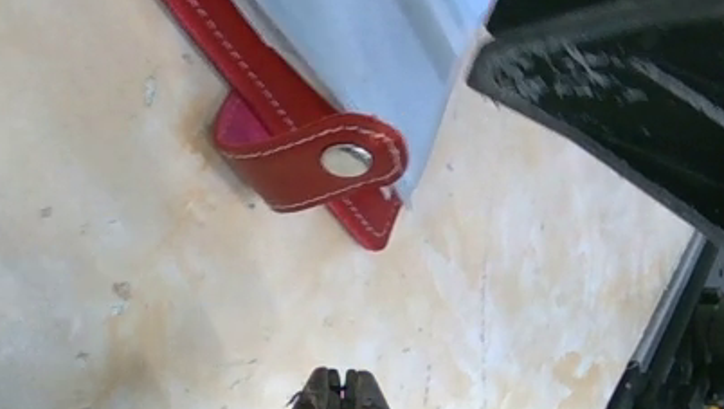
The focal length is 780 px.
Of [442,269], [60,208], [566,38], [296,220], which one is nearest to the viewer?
[60,208]

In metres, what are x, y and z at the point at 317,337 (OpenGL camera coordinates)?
(-0.012, -0.035, -0.200)

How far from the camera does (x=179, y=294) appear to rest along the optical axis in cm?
16.5

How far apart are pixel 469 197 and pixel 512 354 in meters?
0.06

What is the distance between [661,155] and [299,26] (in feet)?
0.29

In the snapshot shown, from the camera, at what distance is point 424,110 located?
0.742 feet

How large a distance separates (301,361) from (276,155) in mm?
58

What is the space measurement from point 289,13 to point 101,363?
88mm

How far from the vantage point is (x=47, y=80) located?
144 millimetres

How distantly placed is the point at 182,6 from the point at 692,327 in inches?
14.34

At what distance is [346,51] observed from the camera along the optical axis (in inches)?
7.81

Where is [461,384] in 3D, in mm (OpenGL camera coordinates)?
(33, -61, -257)

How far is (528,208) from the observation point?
0.989 feet

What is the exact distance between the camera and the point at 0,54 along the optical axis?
137 millimetres

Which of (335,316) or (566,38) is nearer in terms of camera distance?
(566,38)

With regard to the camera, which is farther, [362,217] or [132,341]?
[362,217]

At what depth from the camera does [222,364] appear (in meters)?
0.17

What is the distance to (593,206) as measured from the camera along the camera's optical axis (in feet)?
1.16

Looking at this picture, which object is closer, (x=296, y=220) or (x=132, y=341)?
(x=132, y=341)

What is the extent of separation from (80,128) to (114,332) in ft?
0.13

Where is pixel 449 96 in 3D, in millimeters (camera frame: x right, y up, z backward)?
(26, 32, -242)

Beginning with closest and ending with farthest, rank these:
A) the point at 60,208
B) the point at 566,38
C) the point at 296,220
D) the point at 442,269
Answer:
the point at 60,208 < the point at 566,38 < the point at 296,220 < the point at 442,269

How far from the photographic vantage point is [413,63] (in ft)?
0.73
